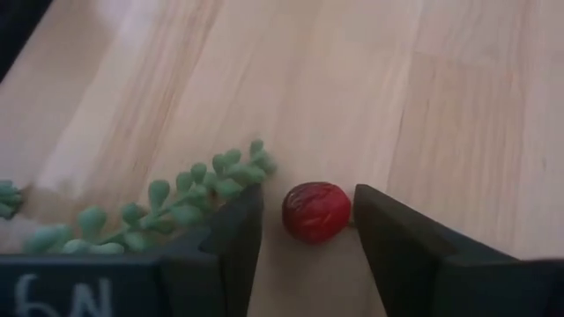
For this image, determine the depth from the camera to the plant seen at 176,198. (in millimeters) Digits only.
106

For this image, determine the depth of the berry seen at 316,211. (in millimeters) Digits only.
91

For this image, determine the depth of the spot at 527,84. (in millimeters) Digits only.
111

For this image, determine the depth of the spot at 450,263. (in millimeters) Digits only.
57

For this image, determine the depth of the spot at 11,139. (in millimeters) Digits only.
122

